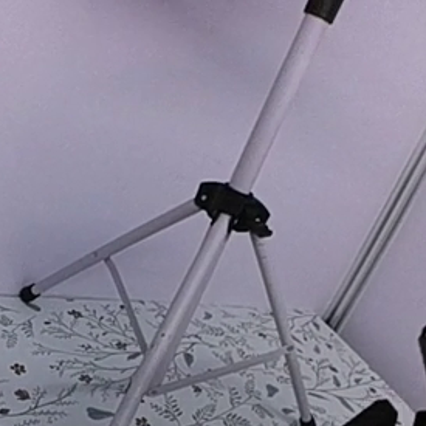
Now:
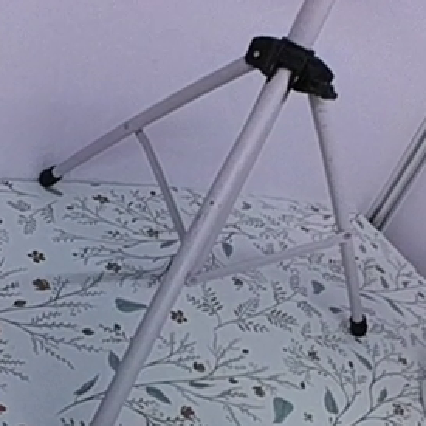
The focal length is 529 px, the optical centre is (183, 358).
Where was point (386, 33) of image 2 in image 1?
[334, 149]
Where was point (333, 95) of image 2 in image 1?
[269, 232]
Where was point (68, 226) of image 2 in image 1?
[46, 341]
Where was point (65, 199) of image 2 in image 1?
[43, 314]
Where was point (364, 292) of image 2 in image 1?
[316, 391]
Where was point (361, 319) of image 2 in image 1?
[310, 419]
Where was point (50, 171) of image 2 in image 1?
[29, 288]
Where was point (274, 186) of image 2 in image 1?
[234, 295]
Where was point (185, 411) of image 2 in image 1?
out of view
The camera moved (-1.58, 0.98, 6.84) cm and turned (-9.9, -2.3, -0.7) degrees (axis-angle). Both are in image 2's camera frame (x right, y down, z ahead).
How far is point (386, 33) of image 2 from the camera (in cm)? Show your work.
Match in image 1: (334, 149)
Lens distortion: too large to triangulate
Depth ~ 58.8 cm
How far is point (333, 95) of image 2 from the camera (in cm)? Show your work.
Match in image 1: (269, 232)
Lens distortion: too large to triangulate
Depth ~ 33.1 cm
